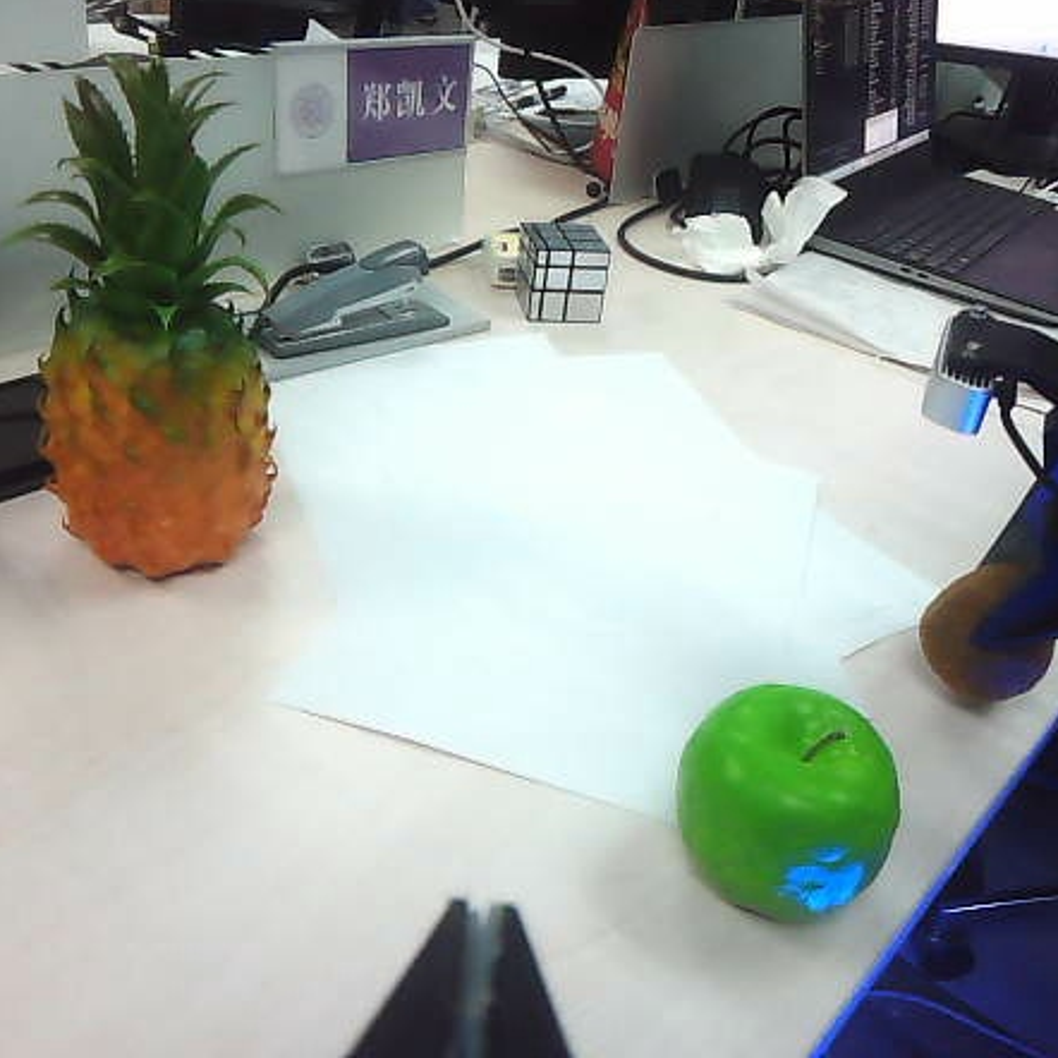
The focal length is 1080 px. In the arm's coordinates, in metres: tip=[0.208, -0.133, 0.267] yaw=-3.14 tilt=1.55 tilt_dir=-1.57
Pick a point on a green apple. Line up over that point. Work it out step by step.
Green apple: at (788, 771)
Spot straight below the gripper: below the picture
Error right in the picture ≈ 0.086 m
Error up in the picture ≈ 0.210 m
Picture right, in the arm's axes = (cos(yaw), sin(yaw)) = (cos(-3.14), sin(-3.14)) = (-1.000, -0.002)
Picture up, in the arm's axes = (-sin(yaw), cos(yaw)) = (0.002, -1.000)
Move = error right × picture right + error up × picture up = 0.086 × (-1.000, -0.002) + 0.210 × (0.002, -1.000) = (-0.086, -0.210) m
Target = tip + move = (0.208, -0.133) + (-0.086, -0.210) = (0.122, -0.343) m
Length of the move = √((-0.086)² + (-0.210)²) = 0.227 m
Lined up before moving (within 0.02 m)? 0.227 ≥ 0.02, so no
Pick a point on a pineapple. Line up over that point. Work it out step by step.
Pineapple: at (154, 400)
Spot straight below the gripper: below the picture
Error right in the picture ≈ -0.171 m
Error up in the picture ≈ 0.352 m
Picture right, in the arm's axes = (cos(yaw), sin(yaw)) = (cos(-3.14), sin(-3.14)) = (-1.000, -0.002)
Picture up, in the arm's axes = (-sin(yaw), cos(yaw)) = (0.002, -1.000)
Move = error right × picture right + error up × picture up = -0.171 × (-1.000, -0.002) + 0.352 × (0.002, -1.000) = (0.172, -0.352) m
Target = tip + move = (0.208, -0.133) + (0.172, -0.352) = (0.380, -0.485) m
Length of the move = √(0.172² + (-0.352)²) = 0.392 m
Lined up before moving (within 0.02 m)? 0.392 ≥ 0.02, so no
